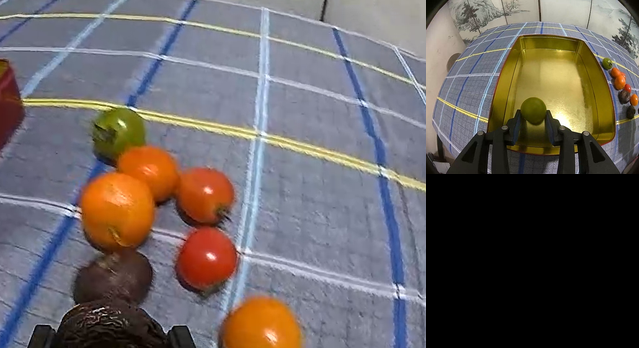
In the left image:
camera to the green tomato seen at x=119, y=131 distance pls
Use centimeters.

Approx. 23.4 centimetres

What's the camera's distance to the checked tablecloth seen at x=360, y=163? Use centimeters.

Approx. 29.2 centimetres

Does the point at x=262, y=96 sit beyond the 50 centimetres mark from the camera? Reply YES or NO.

NO

